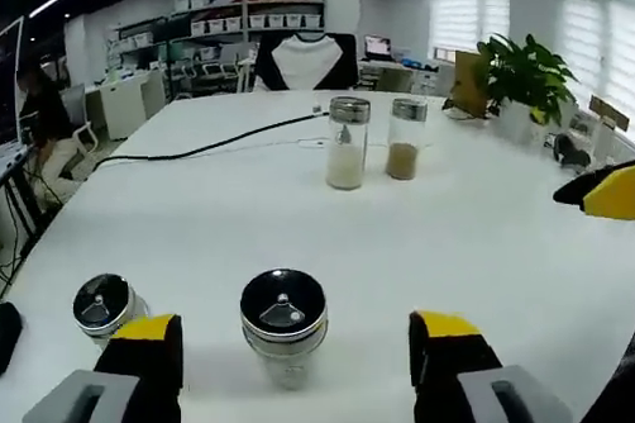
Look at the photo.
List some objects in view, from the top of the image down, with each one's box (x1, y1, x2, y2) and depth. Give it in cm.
- white storage bin: [268, 14, 285, 29]; 391.1 cm
- white storage bin: [304, 14, 321, 29]; 396.3 cm
- white storage bin: [286, 14, 302, 28]; 393.6 cm
- white storage bin: [225, 16, 242, 32]; 387.4 cm
- black and white chair: [253, 33, 358, 91]; 108.8 cm
- computer monitor: [364, 35, 392, 60]; 277.1 cm
- white storage bin: [200, 47, 220, 62]; 411.4 cm
- glass jar with lid: [326, 96, 371, 190]; 31.9 cm
- glass jar with lid: [386, 99, 428, 180]; 35.2 cm

